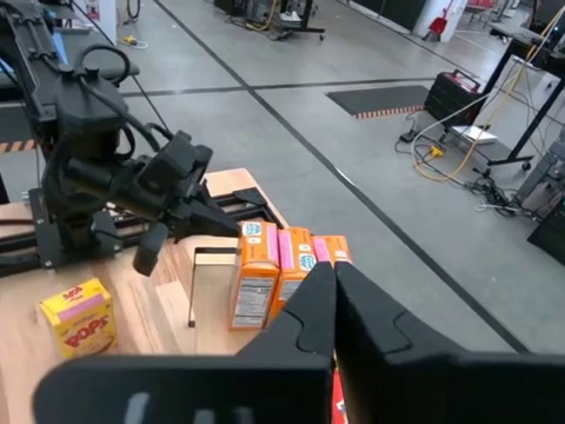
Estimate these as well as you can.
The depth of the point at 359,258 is 2.09 m.
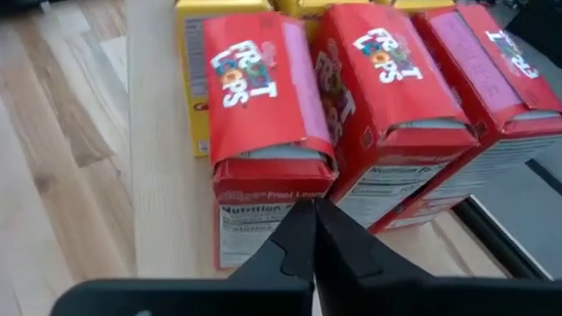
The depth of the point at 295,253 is 0.07 m.
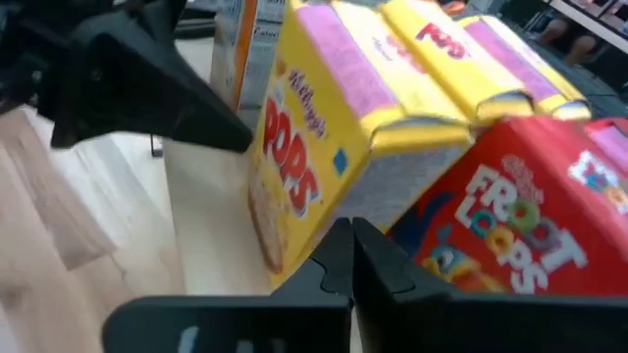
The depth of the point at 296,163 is 0.13 m.
